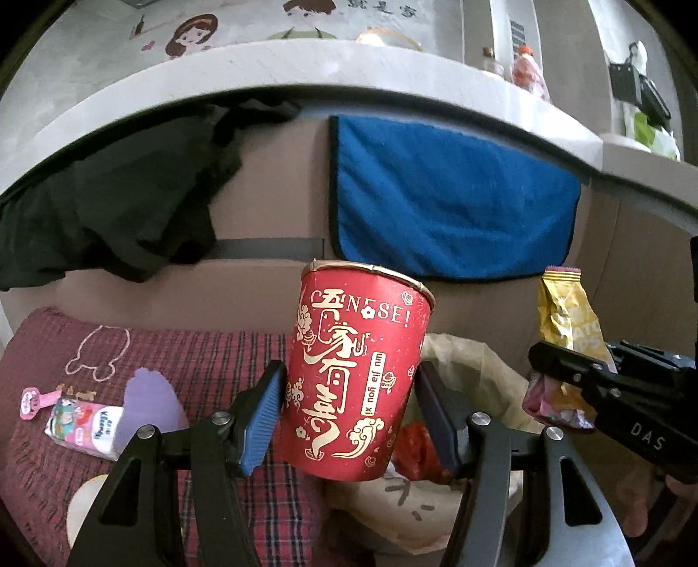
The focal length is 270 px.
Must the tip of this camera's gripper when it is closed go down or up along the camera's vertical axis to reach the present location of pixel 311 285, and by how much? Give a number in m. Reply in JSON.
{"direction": "up", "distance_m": 0.038}

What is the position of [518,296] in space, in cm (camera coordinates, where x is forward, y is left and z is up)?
(35.0, -25.8, -0.3)

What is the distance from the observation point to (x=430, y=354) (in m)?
0.328

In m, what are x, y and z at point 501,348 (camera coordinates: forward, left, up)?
(0.399, -0.259, -0.092)

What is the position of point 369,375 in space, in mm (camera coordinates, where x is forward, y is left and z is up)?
(92, -7, -29)

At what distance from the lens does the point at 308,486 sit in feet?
0.561

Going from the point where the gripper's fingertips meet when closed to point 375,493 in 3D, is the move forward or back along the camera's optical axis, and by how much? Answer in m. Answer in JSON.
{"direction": "forward", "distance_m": 0.036}

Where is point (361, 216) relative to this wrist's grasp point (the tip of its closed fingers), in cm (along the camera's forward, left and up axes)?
(12.7, -1.2, 11.2)

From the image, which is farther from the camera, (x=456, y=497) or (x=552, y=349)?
(x=456, y=497)

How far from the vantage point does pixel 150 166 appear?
0.630 ft

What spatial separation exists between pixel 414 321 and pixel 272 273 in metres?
0.228

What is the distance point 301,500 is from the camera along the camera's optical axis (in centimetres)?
15.7

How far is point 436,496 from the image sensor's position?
15.6 cm

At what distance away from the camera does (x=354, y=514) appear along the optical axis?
185mm

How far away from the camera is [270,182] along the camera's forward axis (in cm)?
24.8

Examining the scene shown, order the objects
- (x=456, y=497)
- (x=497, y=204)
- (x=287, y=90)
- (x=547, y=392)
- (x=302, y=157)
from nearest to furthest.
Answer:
(x=547, y=392) < (x=456, y=497) < (x=287, y=90) < (x=302, y=157) < (x=497, y=204)

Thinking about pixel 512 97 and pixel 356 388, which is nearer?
pixel 356 388

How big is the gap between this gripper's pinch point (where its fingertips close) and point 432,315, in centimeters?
24.2

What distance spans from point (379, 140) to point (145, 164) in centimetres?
24.1

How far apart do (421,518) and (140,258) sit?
0.351 metres

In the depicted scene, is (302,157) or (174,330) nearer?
(302,157)

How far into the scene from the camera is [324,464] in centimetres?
8.6

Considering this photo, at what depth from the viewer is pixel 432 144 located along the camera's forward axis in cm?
23.4

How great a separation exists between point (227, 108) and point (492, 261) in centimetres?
33.8

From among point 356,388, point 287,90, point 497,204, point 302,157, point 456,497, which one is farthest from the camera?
point 497,204

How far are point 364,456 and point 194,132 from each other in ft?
0.901

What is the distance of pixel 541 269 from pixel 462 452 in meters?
0.368
